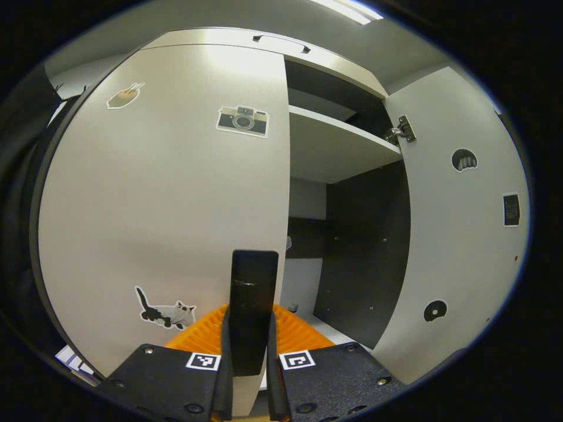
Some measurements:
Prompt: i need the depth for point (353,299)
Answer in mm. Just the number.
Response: 376

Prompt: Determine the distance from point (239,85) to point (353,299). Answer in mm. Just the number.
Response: 499

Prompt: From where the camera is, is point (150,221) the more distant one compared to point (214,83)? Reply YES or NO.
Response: NO

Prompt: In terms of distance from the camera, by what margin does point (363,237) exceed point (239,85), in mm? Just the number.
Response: 232

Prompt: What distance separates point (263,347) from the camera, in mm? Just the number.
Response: 109

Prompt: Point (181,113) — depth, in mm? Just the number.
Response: 139

